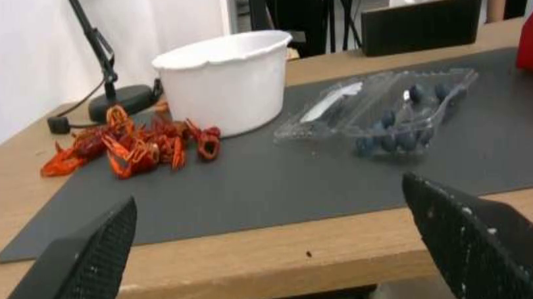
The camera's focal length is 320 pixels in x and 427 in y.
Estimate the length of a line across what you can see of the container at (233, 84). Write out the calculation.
Real size ≈ 18.3 cm
Edges: (167, 100), (284, 72)
Apparent size = √((284 − 167)² + (100 − 72)²) = 120 px
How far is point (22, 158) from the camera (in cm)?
58.0
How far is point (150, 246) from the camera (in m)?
0.304
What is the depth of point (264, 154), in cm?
41.9
